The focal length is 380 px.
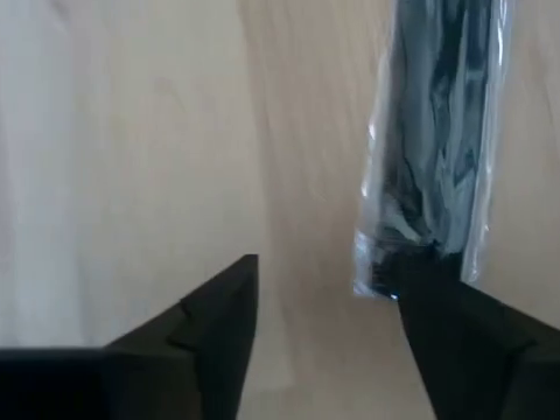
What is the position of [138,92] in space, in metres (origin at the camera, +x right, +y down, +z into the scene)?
(-0.050, -0.042, 0.136)

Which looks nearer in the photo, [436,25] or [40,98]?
[436,25]

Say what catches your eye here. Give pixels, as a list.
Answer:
- clear packet (435, 152)

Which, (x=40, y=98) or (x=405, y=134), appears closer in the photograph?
(x=405, y=134)

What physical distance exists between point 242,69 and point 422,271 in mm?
89

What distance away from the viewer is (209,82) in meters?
0.133

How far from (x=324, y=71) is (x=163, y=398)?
0.364ft

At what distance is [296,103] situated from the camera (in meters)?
0.129

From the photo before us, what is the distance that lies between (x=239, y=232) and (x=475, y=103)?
87 millimetres

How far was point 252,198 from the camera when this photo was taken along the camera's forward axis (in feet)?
0.424

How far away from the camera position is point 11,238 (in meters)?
0.141

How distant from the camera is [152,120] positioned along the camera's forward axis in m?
0.135

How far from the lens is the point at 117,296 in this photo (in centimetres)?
13.4

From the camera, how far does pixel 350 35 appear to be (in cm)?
12.7

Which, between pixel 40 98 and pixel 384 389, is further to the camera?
pixel 40 98

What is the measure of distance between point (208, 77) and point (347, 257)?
0.078 m

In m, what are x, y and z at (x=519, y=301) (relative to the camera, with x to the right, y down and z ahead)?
(0.076, 0.029, 0.116)

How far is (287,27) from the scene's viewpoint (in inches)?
5.12
